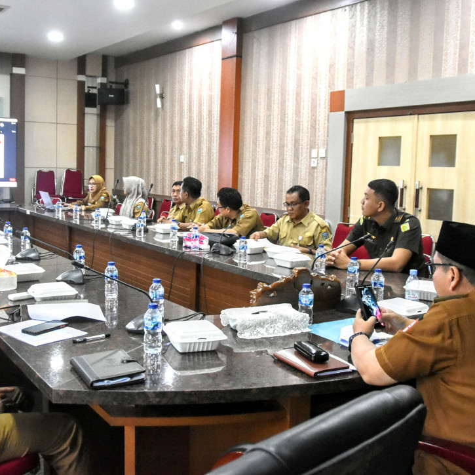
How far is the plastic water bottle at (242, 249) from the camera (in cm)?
346.9
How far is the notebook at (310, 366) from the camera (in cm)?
155.4
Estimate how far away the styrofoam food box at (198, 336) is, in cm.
165.8
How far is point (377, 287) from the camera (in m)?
2.475
